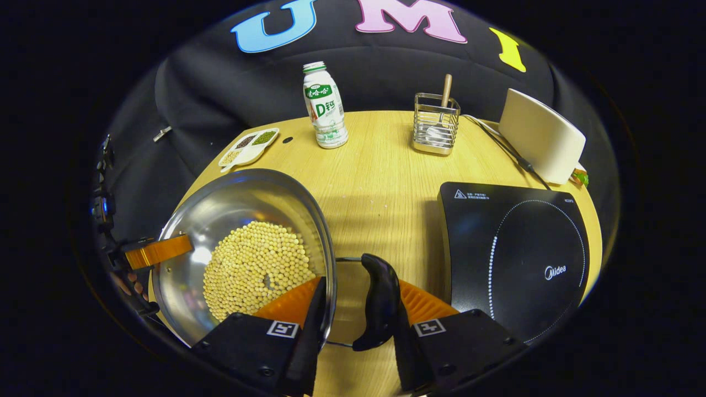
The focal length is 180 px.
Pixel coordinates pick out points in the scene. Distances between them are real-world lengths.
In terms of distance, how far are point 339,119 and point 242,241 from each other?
0.28 meters

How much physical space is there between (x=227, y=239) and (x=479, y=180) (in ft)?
1.31

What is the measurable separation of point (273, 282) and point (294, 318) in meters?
0.11

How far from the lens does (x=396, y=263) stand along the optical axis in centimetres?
17.3

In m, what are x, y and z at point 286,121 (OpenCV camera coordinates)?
(-0.229, -0.316, 0.506)

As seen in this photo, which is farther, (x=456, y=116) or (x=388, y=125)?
(x=388, y=125)

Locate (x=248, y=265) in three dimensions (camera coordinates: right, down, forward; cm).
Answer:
(-13.0, 8.7, 17.6)

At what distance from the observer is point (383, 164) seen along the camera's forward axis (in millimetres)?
284

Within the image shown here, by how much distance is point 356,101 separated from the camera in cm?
52.5

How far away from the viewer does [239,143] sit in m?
0.42

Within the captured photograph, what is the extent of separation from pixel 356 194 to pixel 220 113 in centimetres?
72.3

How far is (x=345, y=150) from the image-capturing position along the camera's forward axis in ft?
1.07

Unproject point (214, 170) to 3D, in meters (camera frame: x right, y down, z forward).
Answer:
(-0.394, -0.106, 0.375)

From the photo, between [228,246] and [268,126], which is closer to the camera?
[228,246]

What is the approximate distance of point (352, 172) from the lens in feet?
0.91

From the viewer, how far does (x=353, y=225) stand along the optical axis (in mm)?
214

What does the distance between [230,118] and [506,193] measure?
0.86 meters

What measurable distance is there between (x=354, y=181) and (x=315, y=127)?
6.10 inches

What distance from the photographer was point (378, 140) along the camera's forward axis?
0.34 m

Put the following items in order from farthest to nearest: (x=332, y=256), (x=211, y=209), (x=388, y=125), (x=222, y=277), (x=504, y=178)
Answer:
(x=388, y=125) > (x=504, y=178) > (x=211, y=209) > (x=222, y=277) > (x=332, y=256)

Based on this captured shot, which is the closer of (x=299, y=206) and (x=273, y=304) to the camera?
(x=273, y=304)

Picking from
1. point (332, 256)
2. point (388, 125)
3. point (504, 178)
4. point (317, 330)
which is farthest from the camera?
point (388, 125)

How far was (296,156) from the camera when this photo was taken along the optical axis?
337mm
